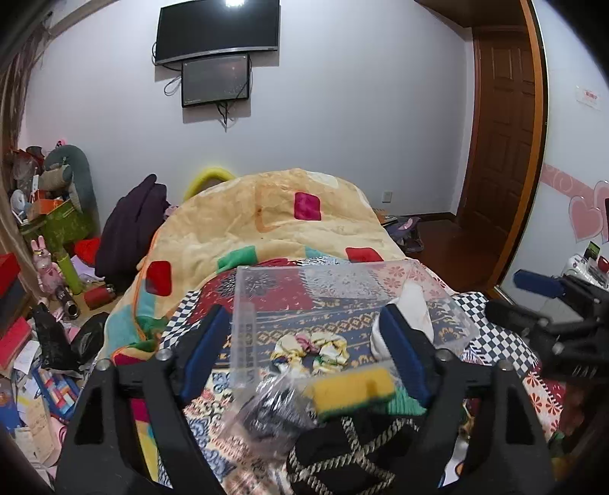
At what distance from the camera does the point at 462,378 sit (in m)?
0.058

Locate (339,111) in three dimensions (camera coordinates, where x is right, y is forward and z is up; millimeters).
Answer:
(222, 1315, 863)

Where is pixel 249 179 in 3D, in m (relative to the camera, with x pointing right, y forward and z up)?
(-0.175, 0.699, 0.206)

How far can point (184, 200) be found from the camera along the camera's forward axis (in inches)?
52.97

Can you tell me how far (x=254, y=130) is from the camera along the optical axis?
1.262 meters

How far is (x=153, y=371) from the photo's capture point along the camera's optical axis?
6.1 centimetres

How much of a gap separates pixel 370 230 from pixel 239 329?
1.915ft

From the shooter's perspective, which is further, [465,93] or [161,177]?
[465,93]

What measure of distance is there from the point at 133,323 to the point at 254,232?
0.396 m

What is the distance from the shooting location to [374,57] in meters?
1.143

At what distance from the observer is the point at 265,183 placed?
68.7 centimetres

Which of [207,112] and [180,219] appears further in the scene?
[207,112]

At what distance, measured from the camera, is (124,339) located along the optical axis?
370mm

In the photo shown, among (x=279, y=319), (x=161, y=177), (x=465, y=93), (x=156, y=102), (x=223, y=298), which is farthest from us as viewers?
(x=465, y=93)

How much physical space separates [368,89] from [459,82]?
99.9cm

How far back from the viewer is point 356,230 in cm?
68.1

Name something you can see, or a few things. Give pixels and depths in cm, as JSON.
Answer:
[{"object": "scrunchie", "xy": [312, 348], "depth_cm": 24.4}]

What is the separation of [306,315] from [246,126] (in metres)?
1.271
